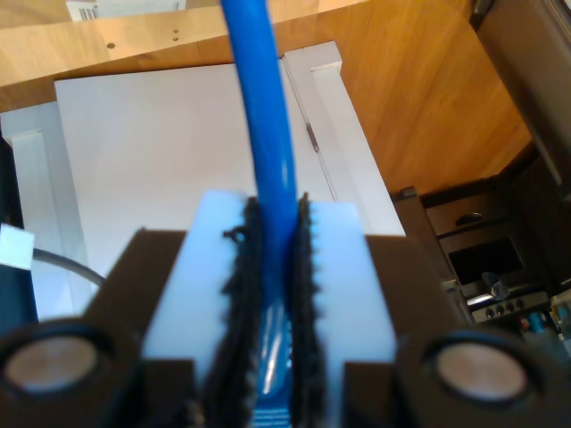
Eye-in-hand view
Query: As seen in the photo, which lies farther from the camera: pixel x=310, y=68 or the white panel near x=161, y=134?
Result: Pixel x=310, y=68.
Query: Estimate depth: pixel x=216, y=176. A rough figure will do.
Result: Around 177 centimeters.
Query: How far from the camera would you say pixel x=86, y=159 is? A rough figure will do.
Result: Around 170 centimeters.
Query: I need the actual distance from the white panel near x=161, y=134 to pixel x=86, y=159, not the on-screen one. A rough figure will do.
Result: Around 25 centimeters.
Query: Can you tell if pixel x=378, y=200 is more than 300 centimeters away from the camera?
Result: Nope.
